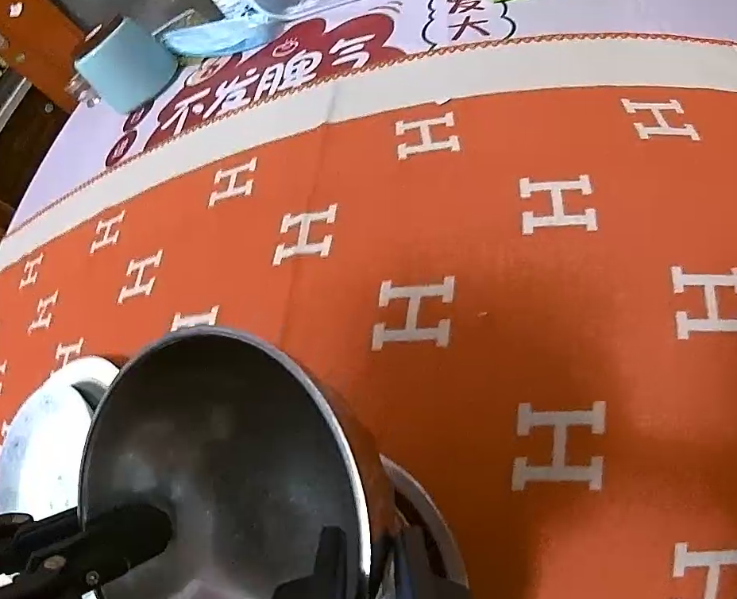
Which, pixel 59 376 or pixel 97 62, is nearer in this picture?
pixel 59 376

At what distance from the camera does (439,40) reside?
16.31 inches

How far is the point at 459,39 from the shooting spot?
1.332 feet

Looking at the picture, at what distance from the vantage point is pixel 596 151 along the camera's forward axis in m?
0.293

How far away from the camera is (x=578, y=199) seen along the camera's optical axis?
28.1cm

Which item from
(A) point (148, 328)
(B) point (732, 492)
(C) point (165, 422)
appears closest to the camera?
(C) point (165, 422)

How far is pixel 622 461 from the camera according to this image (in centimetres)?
20.3

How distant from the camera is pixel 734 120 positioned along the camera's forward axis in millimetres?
267

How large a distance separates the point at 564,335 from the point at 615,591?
134 millimetres

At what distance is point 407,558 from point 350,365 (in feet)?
0.617

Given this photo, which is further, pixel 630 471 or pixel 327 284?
pixel 327 284

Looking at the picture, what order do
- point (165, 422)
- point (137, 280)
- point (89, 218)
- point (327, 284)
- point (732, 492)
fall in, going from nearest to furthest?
point (165, 422)
point (732, 492)
point (327, 284)
point (137, 280)
point (89, 218)

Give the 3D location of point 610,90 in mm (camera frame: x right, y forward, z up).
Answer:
(179, 316, 171)

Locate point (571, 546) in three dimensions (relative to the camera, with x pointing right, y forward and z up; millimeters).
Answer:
(98, 193, -112)

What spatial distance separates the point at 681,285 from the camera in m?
0.232

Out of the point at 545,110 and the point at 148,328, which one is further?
the point at 148,328

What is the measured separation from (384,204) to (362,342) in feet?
0.338

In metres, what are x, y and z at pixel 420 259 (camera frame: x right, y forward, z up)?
(0.032, 0.300, 0.025)

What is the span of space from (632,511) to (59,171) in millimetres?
833

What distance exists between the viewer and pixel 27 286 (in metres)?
0.521

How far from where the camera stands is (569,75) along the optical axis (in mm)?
335

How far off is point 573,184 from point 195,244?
0.295 m

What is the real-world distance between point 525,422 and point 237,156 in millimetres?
346
